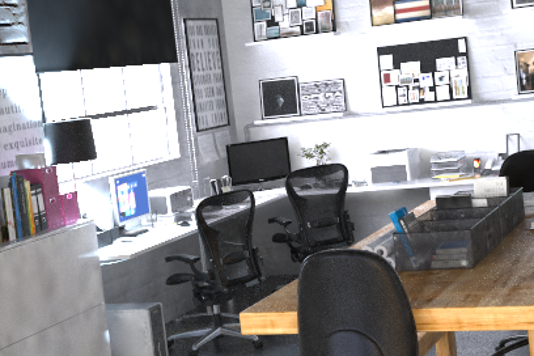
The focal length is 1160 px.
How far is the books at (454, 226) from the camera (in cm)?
496.7
